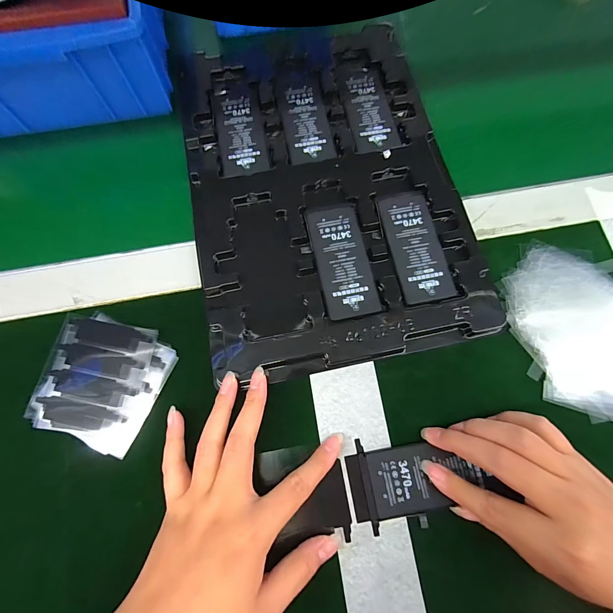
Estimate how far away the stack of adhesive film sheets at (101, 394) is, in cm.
24.3
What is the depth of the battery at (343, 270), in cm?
26.5
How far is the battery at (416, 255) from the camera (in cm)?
26.9
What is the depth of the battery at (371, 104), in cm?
30.8
